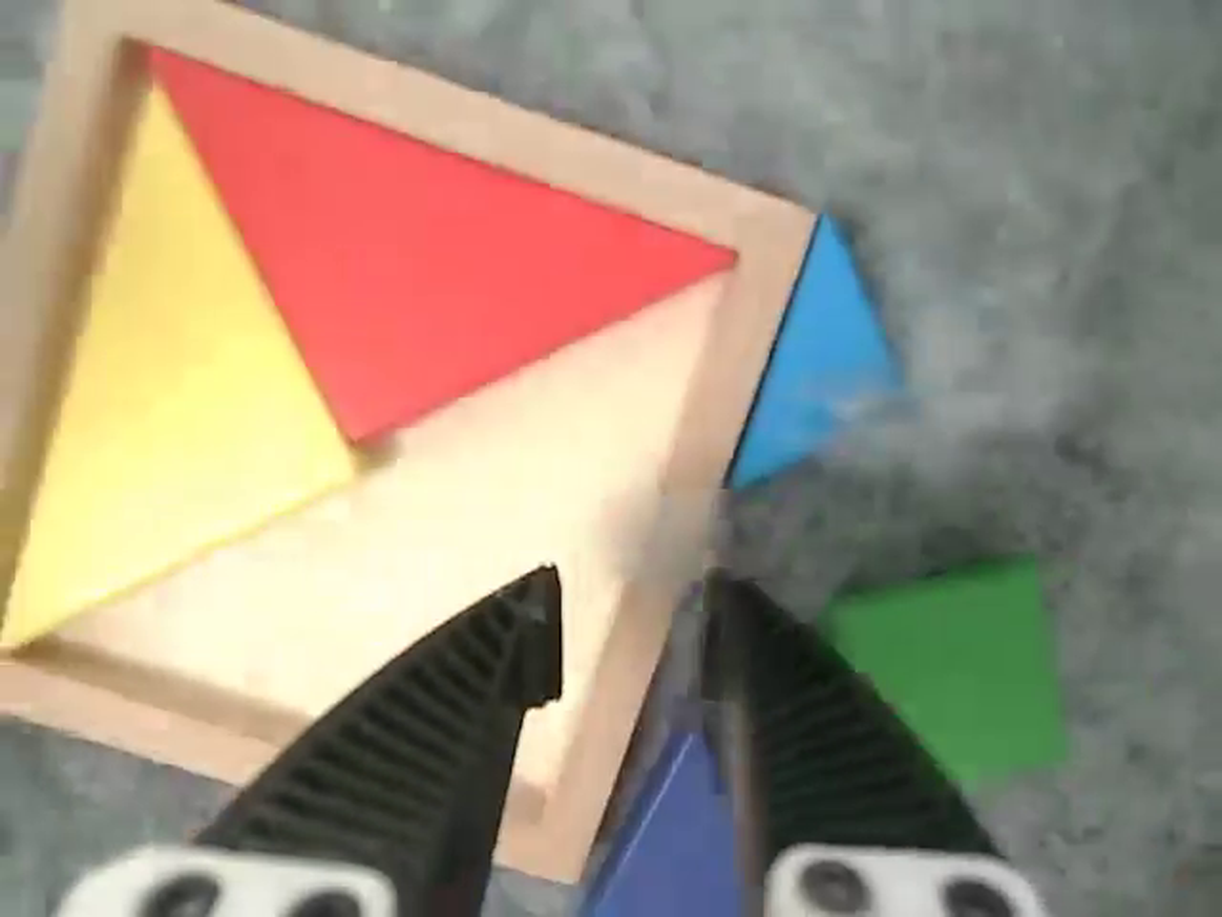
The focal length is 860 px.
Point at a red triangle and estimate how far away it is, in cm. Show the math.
Pixel: (422, 268)
Edge pixels: (344, 432), (443, 151)
Span in pixels = sqrt((443 - 344)^2 + (432 - 151)^2) = 298 px
Actual span ≈ 4.9 cm
Depth = focal length * actual span / span in pixels = 860 * 4.9 / 298 = 14.1 cm
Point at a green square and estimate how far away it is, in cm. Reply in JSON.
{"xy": [951, 648], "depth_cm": 15.0}
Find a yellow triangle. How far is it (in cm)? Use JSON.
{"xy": [197, 430], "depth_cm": 14.5}
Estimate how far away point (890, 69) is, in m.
0.14
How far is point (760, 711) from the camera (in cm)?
9.8
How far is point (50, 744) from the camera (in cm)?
16.1
